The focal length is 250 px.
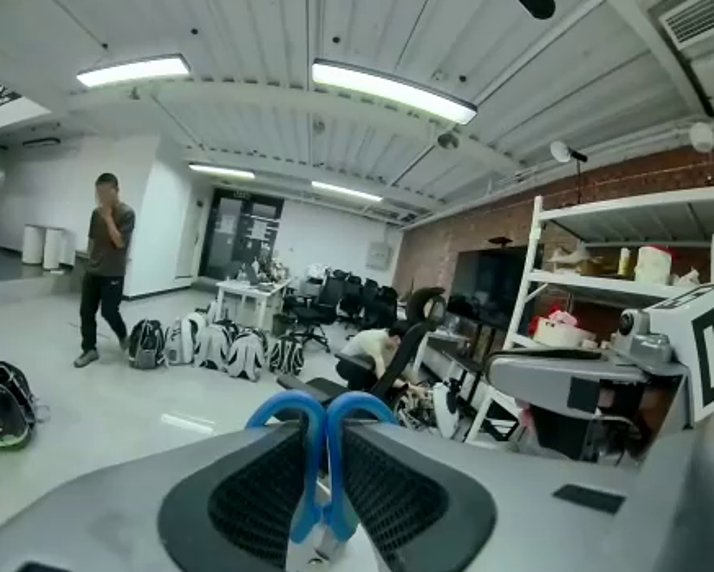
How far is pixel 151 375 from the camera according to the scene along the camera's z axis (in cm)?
147.9

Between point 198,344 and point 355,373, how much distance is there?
4.840 feet

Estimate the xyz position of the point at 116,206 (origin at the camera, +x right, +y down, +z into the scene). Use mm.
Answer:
(-1757, -640, 1293)

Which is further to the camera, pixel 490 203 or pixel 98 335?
pixel 490 203

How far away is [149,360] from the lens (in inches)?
59.78

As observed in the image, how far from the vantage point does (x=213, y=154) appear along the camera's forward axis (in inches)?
140.58

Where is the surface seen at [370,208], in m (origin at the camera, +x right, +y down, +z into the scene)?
(0.278, -1.535, 4.834)

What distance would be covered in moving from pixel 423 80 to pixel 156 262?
176.54 inches

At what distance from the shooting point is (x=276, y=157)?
148.26 inches

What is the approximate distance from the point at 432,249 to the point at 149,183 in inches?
186.00

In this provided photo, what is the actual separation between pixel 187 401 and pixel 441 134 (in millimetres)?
2953

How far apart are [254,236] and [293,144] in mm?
2108

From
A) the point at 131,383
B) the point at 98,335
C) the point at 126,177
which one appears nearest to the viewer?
the point at 131,383

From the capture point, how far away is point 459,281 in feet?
8.803

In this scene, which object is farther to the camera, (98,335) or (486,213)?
(486,213)

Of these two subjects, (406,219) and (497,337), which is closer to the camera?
(497,337)

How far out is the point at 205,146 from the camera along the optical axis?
133.71 inches

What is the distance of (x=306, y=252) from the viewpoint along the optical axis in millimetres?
4756

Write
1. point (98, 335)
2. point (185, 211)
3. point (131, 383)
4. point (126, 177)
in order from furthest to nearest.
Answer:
point (185, 211), point (126, 177), point (98, 335), point (131, 383)

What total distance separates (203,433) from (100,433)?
24.30 inches

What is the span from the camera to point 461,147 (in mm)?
2415

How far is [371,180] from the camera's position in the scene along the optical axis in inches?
164.31

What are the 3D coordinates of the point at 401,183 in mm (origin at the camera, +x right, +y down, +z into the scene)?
(776, -1736, 4107)
